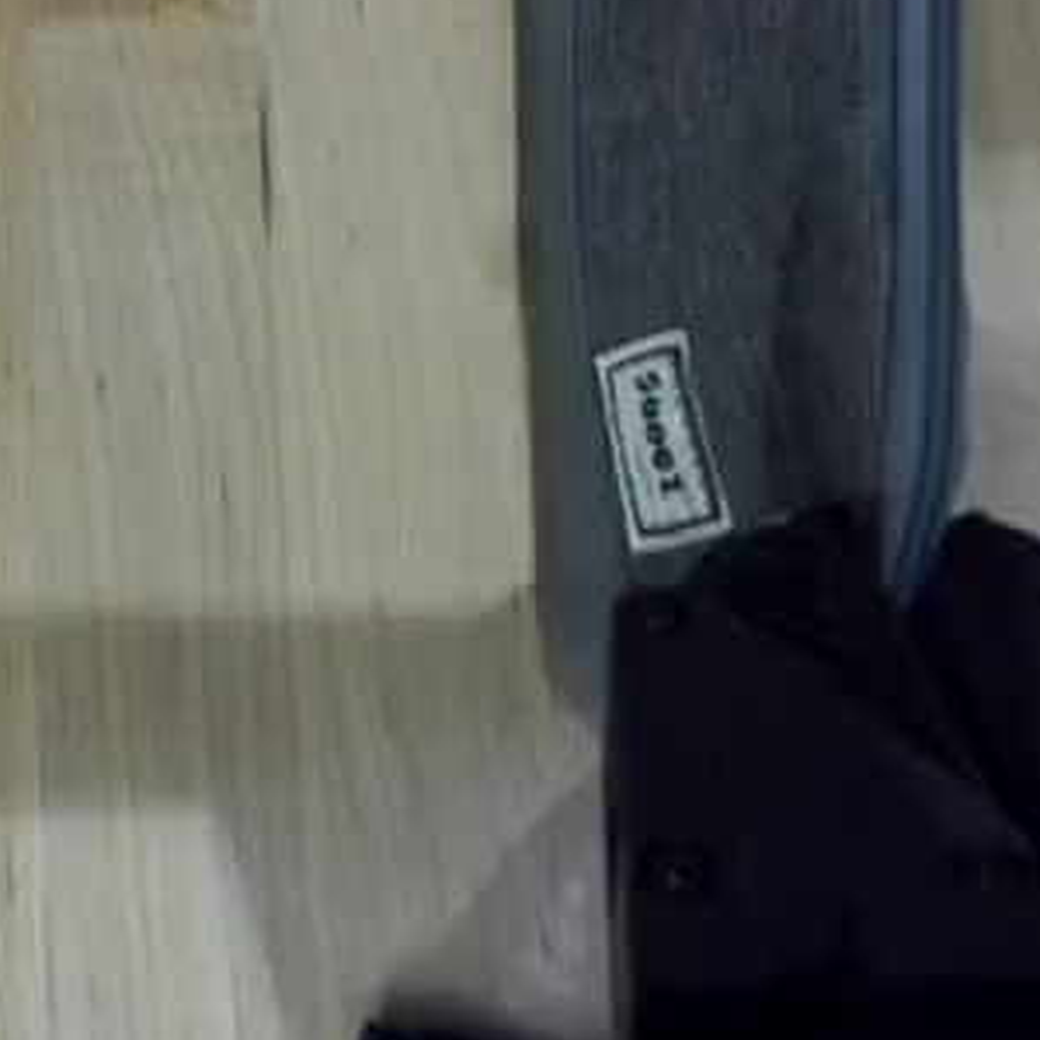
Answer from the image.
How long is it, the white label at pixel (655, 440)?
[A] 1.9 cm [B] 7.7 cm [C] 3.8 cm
[C] 3.8 cm

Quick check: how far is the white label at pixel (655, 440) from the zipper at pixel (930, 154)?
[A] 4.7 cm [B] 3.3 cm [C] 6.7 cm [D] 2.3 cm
[C] 6.7 cm

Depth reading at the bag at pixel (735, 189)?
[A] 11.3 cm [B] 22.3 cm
[B] 22.3 cm

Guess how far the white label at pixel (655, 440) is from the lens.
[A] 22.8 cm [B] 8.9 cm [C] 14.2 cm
[A] 22.8 cm

